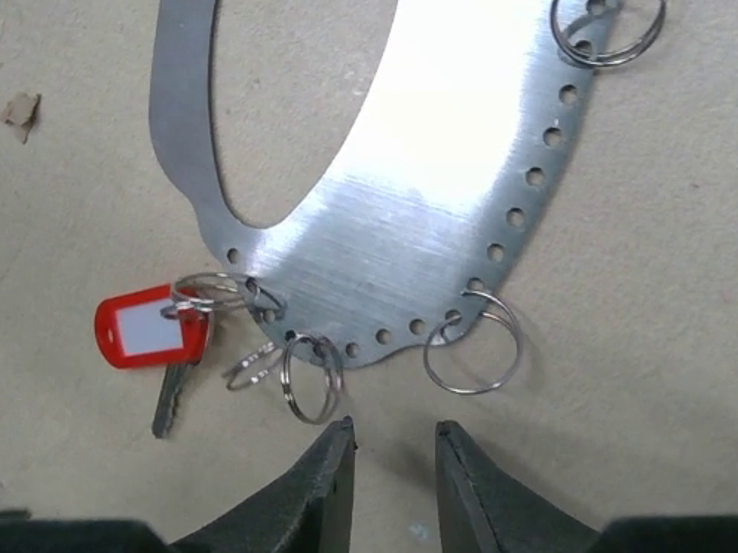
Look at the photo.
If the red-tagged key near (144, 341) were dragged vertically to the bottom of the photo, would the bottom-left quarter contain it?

Yes.

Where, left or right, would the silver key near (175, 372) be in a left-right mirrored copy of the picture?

Right.

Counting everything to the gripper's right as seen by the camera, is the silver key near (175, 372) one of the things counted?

No.

